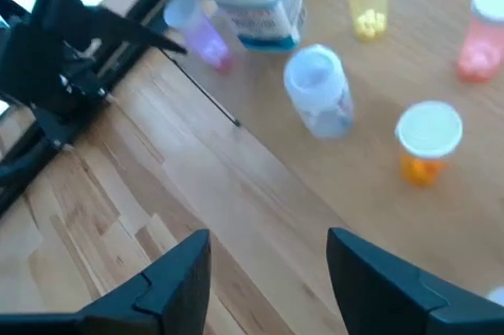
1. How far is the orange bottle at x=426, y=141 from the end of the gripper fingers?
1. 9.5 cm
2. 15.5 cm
1
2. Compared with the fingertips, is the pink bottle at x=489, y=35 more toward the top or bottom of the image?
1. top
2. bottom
1
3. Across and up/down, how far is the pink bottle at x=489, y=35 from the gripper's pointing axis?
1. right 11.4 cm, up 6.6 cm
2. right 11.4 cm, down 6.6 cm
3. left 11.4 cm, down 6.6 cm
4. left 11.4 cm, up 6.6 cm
1
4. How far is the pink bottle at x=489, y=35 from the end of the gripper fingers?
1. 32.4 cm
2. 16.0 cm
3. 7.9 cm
2
